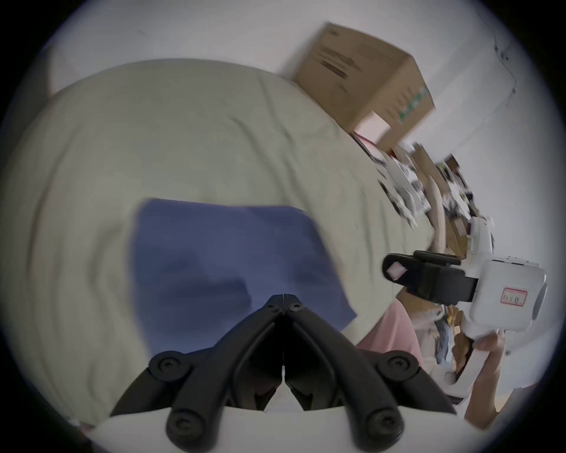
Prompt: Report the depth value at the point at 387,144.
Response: approx. 82.1 centimeters

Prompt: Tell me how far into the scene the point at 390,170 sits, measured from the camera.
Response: approx. 65.5 centimeters

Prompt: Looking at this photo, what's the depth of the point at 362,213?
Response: approx. 36.5 centimeters

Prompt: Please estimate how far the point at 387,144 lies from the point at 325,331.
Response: approx. 112.2 centimeters

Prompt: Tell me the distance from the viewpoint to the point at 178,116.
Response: approx. 25.1 centimeters

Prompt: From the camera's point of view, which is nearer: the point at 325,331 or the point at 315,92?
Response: the point at 325,331

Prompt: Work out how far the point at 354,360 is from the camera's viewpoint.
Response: approx. 4.6 centimeters

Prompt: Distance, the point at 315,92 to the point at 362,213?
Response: approx. 78.6 centimeters

